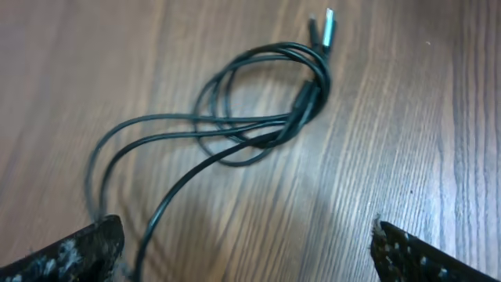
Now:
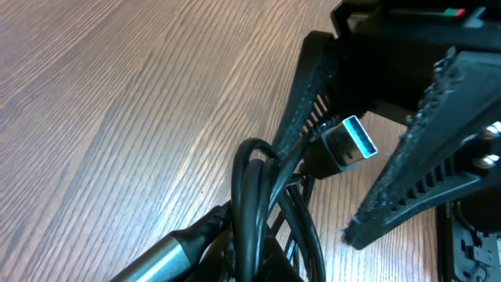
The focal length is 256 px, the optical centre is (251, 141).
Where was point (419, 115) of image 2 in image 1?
moved
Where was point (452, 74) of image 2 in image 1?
moved
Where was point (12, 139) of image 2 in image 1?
[82, 40]
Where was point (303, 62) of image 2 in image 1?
moved
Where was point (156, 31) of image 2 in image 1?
out of view
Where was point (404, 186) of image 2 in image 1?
on the gripper
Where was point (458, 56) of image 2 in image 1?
moved
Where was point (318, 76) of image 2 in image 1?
moved
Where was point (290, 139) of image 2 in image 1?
moved
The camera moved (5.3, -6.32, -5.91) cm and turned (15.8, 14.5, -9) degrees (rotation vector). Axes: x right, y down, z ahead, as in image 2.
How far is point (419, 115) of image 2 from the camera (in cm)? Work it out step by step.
Match in image 1: it moved, so can't triangulate
Depth by eye: about 8.9 cm
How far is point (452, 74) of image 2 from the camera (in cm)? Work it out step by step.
Match in image 1: it moved, so can't triangulate
Depth by eye: about 8.3 cm
